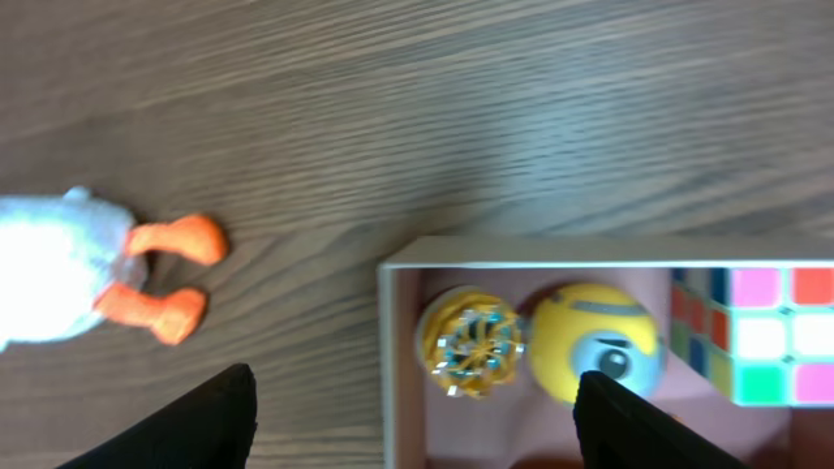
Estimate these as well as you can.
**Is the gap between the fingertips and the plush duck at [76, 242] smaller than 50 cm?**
Yes

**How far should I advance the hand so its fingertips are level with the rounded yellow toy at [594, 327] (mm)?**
About 71 mm

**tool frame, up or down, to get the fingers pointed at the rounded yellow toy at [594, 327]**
Down

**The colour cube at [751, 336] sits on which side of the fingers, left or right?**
Right

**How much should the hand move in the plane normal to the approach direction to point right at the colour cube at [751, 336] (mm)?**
Right 128 mm, down 33 mm

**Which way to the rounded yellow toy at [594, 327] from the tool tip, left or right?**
Right

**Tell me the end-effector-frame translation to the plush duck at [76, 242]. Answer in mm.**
Left 168 mm, down 22 mm, forward 113 mm

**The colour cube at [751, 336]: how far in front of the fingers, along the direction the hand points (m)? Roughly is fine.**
About 0.06 m

